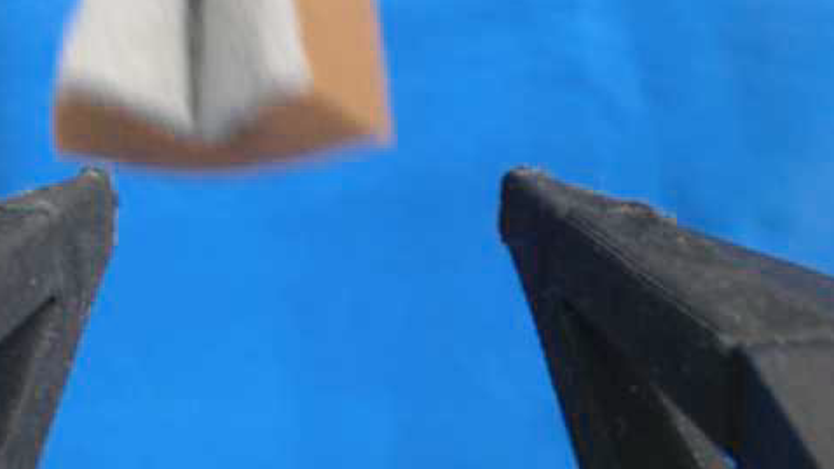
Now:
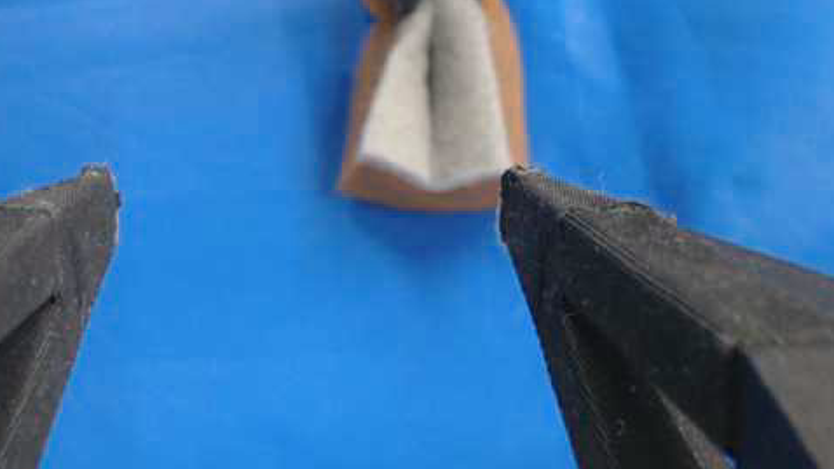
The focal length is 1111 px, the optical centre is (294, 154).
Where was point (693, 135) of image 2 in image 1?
[714, 159]
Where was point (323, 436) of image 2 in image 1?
out of view
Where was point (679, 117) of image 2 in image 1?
[700, 139]
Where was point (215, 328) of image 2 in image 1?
[197, 365]
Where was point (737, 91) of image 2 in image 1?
[762, 111]
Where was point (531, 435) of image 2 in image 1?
out of view
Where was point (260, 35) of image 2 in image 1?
hidden
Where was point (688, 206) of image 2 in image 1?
hidden
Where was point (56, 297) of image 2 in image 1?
on the gripper
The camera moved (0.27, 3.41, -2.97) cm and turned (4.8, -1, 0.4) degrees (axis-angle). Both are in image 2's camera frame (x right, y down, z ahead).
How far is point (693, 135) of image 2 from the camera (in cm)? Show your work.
In image 1: (714, 159)
Lens distortion: small
Without the rotation = (714, 159) rotated by (-4.8, 1, -0.4) degrees = (738, 250)
Disparity in y = 250 - 135 = 115 px
Pixels from centre = 250 - 154 = 96 px
Depth = (focal length * move down - pixels from centre * move ahead) / disparity = (1111 * 3.41 - 96 * (-2.97)) / 115 = (3788.51 - (-285.12)) / 115 = 4073.63 / 115 = 35.4 cm
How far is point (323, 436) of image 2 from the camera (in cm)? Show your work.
In image 1: out of view, so can't triangulate
Estimated depth ≈ 33.0 cm
